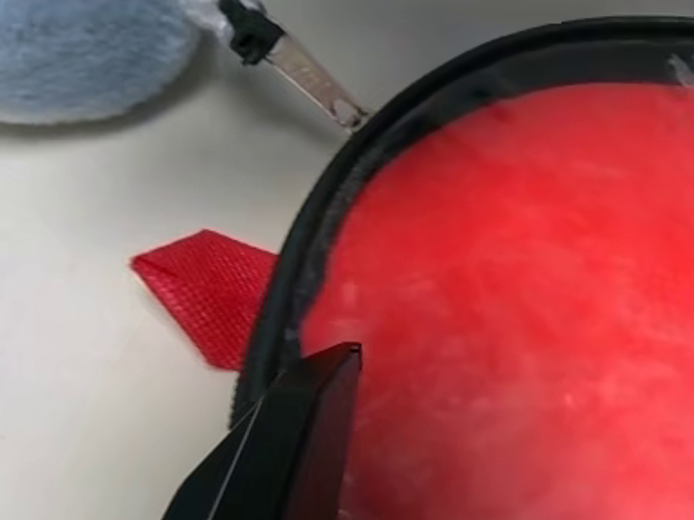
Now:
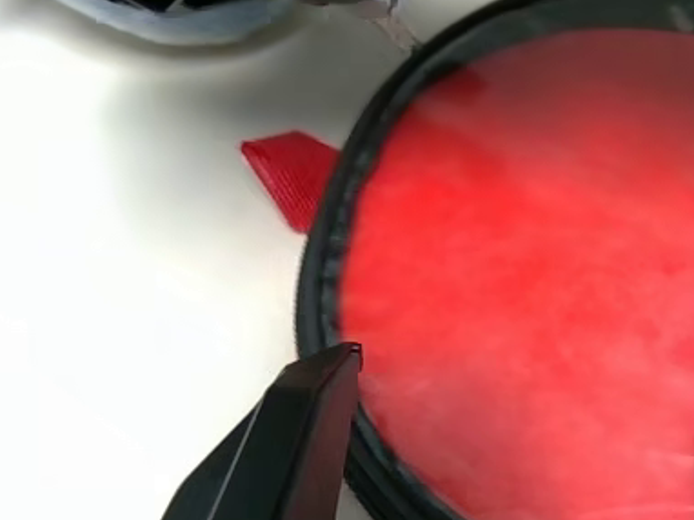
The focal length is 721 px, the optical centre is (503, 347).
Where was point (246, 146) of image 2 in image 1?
[140, 261]
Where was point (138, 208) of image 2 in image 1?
out of view
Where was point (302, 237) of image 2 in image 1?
[223, 379]
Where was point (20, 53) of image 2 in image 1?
out of view
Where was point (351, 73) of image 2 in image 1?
[271, 152]
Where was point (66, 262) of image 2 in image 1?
out of view
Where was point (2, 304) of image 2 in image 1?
out of view
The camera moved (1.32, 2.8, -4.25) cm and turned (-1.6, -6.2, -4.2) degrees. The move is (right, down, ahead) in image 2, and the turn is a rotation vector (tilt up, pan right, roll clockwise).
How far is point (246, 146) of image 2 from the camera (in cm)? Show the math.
In image 1: (140, 261)
Lens distortion: small
Without the rotation = (140, 261) rotated by (1.6, 6.2, 4.2) degrees = (239, 222)
Shift in y = 222 − 146 = 76 px
Pixels from centre = 222 − 347 = -125 px
Depth = (focal length × move down − pixels from centre × move ahead) / shift = (721 × 2.8 − (-125) × (-4.25)) / 76 = (2018.8 − 531.25) / 76 = 1487.55 / 76 = 19.6 cm
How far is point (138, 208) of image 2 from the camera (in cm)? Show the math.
In image 1: out of view, so can't triangulate
Depth by eye ≈ 19.5 cm
